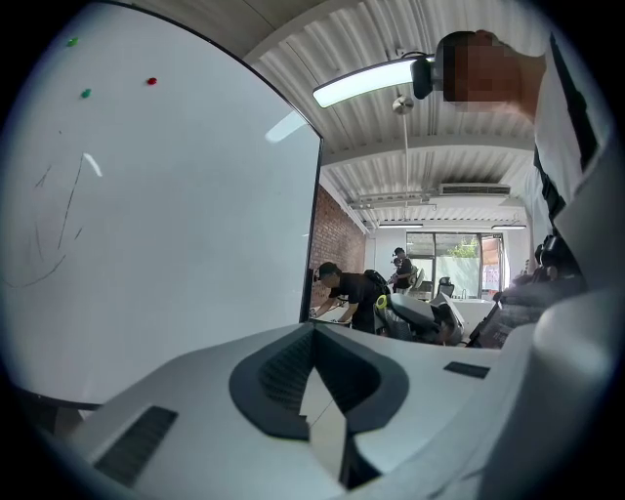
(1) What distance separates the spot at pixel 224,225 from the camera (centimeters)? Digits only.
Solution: 28.5
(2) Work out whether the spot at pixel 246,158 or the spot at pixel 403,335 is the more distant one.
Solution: spot at pixel 246,158
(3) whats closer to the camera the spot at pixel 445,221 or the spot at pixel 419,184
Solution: spot at pixel 419,184
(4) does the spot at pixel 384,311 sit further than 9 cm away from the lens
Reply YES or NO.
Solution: YES
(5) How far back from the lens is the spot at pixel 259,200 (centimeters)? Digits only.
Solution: 35.6
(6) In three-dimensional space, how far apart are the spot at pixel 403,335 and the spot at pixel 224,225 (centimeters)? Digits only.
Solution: 38.2
